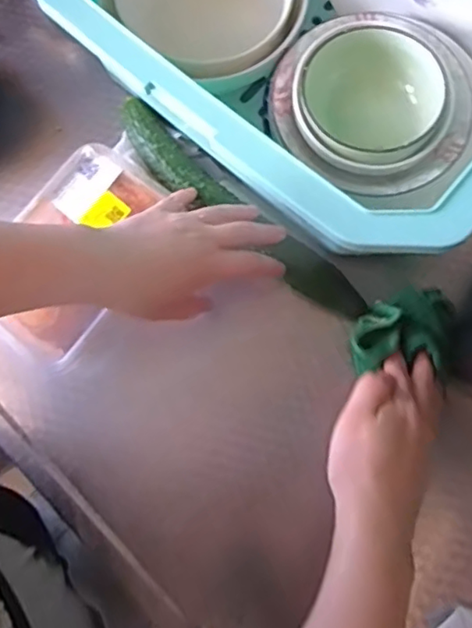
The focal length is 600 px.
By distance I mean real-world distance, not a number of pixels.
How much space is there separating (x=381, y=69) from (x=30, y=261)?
0.294 metres

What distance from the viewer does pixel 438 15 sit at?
446 mm

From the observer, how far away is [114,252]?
1.359 feet

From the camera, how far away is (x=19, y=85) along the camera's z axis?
59.0 centimetres

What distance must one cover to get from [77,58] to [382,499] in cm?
48.5

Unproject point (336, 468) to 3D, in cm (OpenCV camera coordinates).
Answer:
(6.7, 9.4, 42.6)

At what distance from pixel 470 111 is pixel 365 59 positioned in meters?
0.090

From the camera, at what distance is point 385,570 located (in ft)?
1.288

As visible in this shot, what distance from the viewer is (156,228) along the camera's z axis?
43.9 cm

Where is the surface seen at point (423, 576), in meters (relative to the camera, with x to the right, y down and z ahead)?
(0.178, 0.233, 0.632)

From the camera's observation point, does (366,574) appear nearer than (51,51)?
Yes

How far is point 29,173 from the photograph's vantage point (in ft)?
1.917

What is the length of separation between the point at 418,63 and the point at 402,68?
0.014m

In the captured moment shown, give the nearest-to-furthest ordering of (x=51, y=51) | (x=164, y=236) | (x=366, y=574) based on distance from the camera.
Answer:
(x=366, y=574) → (x=164, y=236) → (x=51, y=51)

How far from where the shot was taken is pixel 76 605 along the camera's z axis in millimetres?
532

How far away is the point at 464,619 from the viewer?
503 mm

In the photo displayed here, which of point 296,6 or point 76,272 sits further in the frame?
point 296,6

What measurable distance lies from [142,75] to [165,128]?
5.16 inches

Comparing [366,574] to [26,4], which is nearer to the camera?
[366,574]

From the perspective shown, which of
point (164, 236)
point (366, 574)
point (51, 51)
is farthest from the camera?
point (51, 51)

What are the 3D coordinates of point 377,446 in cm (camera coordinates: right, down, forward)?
(9.3, 7.9, 41.9)

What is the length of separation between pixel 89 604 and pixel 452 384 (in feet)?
1.078

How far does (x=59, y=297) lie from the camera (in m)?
0.400
